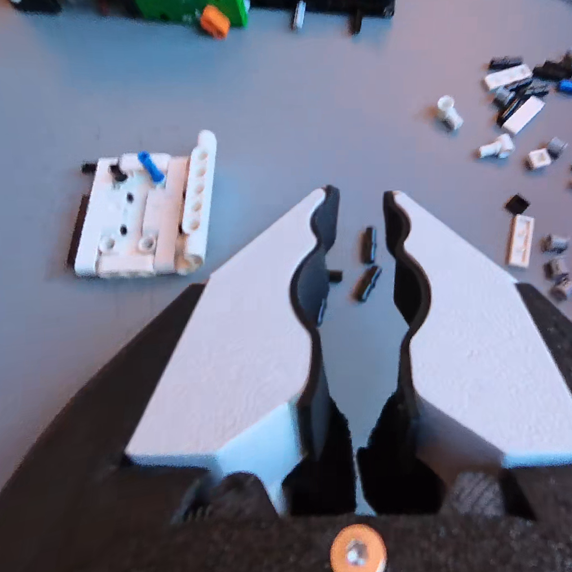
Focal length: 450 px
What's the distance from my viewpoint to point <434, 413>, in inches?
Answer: 2.7 inches.
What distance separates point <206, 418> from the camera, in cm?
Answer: The depth is 7.4 centimetres.
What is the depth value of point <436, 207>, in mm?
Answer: About 196 millimetres.
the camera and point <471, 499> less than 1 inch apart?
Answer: No
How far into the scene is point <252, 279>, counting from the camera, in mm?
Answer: That's 100 millimetres.
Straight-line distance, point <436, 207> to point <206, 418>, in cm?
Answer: 15.7 centimetres
